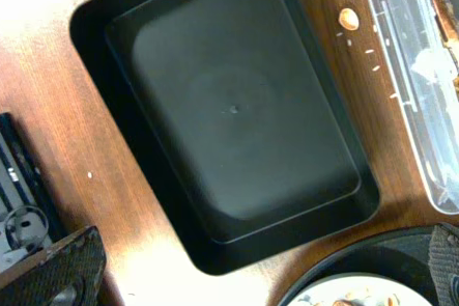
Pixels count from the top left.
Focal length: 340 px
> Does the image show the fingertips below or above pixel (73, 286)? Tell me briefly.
In the image, the fingertips are above pixel (73, 286).
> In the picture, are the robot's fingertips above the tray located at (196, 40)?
No.
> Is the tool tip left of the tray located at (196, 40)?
no
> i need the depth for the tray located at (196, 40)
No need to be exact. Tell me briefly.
Estimated at 314 mm.
